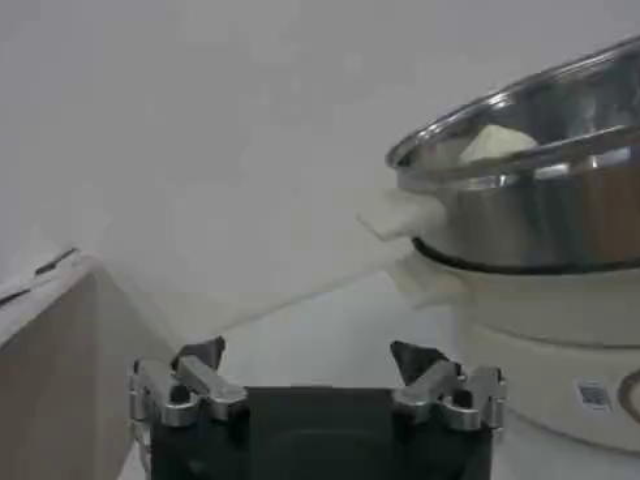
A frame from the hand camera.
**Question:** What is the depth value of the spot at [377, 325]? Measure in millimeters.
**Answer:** The spot at [377, 325] appears at a camera distance of 573 mm.

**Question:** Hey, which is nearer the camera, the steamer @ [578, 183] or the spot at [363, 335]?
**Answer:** Of the steamer @ [578, 183] and the spot at [363, 335], nearest the camera position is the steamer @ [578, 183].

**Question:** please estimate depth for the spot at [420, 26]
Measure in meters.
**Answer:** Relative to the camera, the spot at [420, 26] sits at a depth of 0.615 m.

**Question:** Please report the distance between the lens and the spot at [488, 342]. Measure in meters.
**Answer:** The spot at [488, 342] has a depth from the camera of 0.321 m.

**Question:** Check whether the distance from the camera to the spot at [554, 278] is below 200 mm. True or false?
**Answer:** false

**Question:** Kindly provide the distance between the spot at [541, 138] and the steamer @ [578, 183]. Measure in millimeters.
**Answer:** Straight-line distance, the spot at [541, 138] to the steamer @ [578, 183]: 260 mm.

